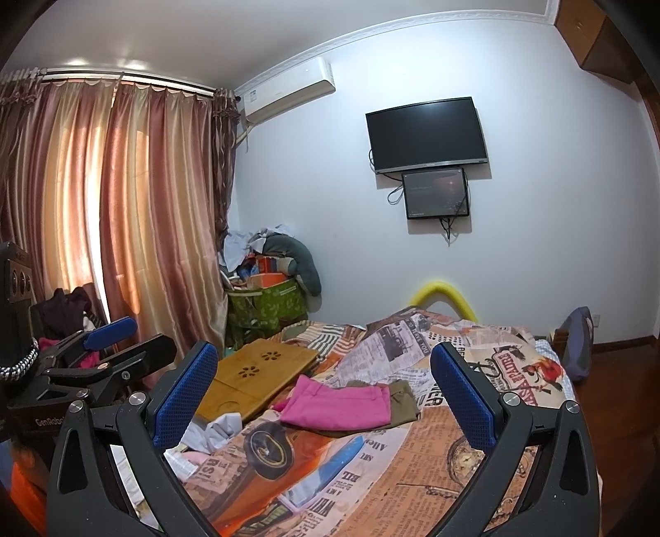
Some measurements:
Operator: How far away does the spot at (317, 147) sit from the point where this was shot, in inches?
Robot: About 69.9in.
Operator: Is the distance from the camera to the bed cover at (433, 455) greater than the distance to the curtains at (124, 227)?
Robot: No.
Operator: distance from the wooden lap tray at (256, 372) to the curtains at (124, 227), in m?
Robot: Straight line: 1.294m.
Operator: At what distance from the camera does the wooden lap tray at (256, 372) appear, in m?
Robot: Somewhere near 0.870m.
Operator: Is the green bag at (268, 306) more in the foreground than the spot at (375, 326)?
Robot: No.
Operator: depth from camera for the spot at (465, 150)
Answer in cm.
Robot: Somewhere near 120.9cm.
